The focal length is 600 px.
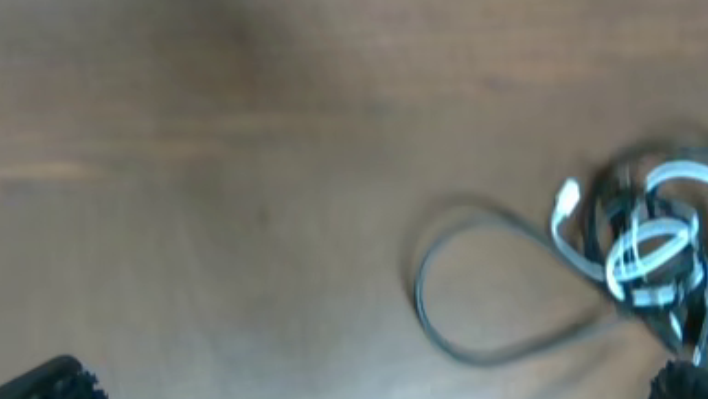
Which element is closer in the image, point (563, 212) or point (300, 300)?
point (300, 300)

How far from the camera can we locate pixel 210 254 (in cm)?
36.0

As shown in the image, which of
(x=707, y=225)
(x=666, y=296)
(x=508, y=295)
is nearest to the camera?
(x=666, y=296)

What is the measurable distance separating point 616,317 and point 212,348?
25.3cm

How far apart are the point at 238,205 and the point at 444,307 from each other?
0.14 m

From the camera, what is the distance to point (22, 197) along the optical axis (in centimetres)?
35.4

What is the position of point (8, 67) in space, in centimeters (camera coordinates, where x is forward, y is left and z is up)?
(36.8, 21.0, 8.1)

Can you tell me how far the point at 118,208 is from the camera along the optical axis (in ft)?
1.18

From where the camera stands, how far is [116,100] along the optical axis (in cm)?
37.1

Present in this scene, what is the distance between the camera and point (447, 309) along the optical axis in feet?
1.21

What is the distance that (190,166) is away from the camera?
1.208 feet

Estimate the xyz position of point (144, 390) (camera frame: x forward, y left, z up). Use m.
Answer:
(0.341, 0.117, -0.107)

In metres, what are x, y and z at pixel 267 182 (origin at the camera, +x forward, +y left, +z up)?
(0.372, 0.053, 0.010)

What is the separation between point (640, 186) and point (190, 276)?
0.29m

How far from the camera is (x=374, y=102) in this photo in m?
0.39

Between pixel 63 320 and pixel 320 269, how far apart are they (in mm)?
148

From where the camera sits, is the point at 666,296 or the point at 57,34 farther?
the point at 57,34

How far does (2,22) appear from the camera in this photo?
373 millimetres

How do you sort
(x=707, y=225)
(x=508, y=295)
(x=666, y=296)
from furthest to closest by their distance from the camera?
(x=707, y=225) → (x=508, y=295) → (x=666, y=296)

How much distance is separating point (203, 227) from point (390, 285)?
119 millimetres

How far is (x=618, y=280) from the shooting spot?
342mm

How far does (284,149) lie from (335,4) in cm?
10.8
